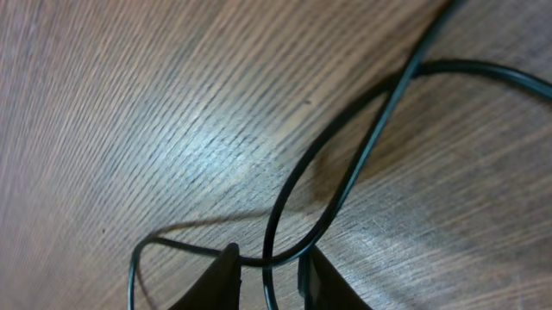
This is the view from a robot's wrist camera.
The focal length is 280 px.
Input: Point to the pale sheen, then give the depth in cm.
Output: (216, 159), 12cm
